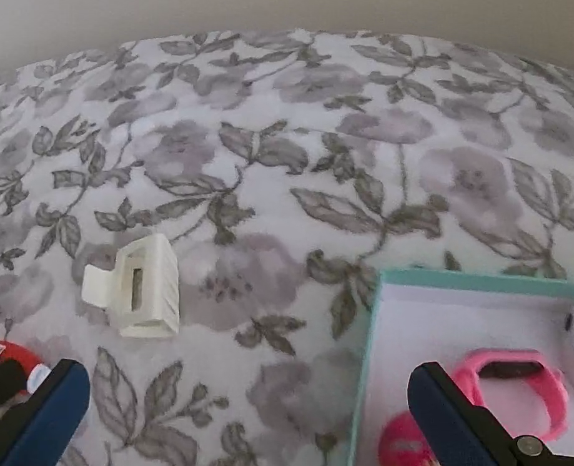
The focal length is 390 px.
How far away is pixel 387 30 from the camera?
0.379m

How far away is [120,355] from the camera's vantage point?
193mm

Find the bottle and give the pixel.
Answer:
[8, 353]

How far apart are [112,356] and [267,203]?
5.20 inches

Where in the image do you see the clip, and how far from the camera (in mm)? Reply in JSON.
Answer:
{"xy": [138, 294], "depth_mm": 185}

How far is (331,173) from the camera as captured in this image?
24.9 cm

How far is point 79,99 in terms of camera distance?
1.149 feet

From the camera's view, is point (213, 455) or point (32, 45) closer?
point (213, 455)

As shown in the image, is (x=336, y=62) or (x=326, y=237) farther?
(x=336, y=62)

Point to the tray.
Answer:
[370,328]

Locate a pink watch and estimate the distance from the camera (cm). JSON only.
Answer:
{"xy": [519, 387], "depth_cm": 16.0}

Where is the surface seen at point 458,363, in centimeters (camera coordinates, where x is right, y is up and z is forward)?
(8.8, -6.4, 17.3)

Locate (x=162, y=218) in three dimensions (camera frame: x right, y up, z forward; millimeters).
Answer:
(-81, 10, 243)

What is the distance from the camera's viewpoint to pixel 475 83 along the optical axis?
0.299m

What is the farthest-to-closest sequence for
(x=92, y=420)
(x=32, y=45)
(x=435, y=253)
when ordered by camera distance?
(x=32, y=45) > (x=435, y=253) > (x=92, y=420)

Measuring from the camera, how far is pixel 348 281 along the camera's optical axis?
208 mm

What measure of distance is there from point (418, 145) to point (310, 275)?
4.98 inches

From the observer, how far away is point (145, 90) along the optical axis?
33.6cm

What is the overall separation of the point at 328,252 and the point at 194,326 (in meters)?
0.086

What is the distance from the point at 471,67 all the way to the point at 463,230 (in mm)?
195

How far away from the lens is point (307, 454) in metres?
0.160
